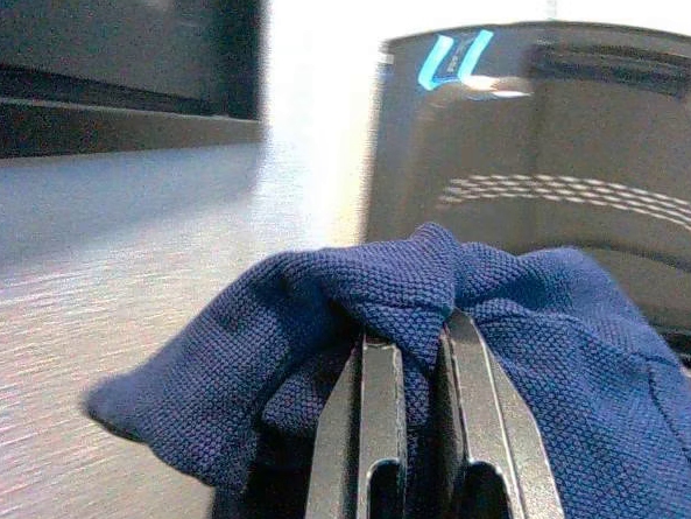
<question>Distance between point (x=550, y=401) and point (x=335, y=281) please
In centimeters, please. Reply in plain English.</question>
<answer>The distance of point (x=550, y=401) from point (x=335, y=281) is about 4.8 centimeters.</answer>
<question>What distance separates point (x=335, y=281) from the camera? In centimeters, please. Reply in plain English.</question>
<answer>The depth at point (x=335, y=281) is 9.0 centimeters.</answer>
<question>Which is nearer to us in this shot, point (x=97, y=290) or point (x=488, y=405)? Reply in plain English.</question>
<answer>Comparing how far point (x=97, y=290) and point (x=488, y=405) are from the camera, the nearer is point (x=488, y=405).</answer>
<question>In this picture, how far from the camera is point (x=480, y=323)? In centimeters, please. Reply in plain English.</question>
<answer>Point (x=480, y=323) sits 10.4 centimeters from the camera.</answer>
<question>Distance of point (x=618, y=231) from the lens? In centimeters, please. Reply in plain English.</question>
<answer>From where the picture was taken, point (x=618, y=231) is about 45.4 centimeters away.</answer>
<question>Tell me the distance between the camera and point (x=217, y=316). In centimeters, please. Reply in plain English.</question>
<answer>The z-distance from the camera to point (x=217, y=316) is 9.8 centimeters.</answer>
